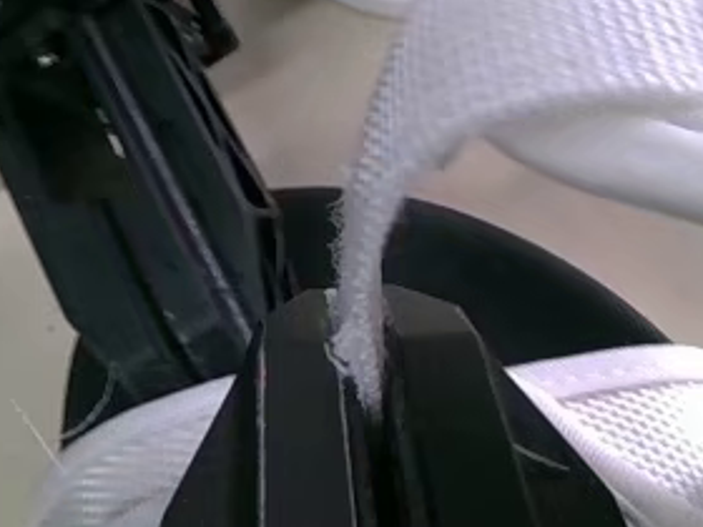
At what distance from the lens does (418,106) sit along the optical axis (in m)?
0.069

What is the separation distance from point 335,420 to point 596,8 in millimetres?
34

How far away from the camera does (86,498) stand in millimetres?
104

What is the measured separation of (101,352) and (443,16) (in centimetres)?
7.5

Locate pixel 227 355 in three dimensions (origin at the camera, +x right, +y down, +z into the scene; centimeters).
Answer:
(-1.6, 1.2, 12.4)

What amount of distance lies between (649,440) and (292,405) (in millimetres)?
46

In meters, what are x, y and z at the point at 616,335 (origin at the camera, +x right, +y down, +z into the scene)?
(0.036, 0.010, 0.137)

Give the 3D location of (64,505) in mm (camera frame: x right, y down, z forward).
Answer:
(-31, 26, 105)

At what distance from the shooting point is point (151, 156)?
0.415 ft

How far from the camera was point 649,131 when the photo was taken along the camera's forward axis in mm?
65

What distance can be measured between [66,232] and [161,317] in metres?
0.018

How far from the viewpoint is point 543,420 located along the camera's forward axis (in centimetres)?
7.7

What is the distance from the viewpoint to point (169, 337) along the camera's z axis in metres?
0.126

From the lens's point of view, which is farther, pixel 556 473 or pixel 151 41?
pixel 151 41

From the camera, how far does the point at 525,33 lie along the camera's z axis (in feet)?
0.223

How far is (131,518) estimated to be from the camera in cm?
9.8

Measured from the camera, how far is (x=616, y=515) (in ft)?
0.226

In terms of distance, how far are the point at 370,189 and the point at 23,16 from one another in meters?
0.067
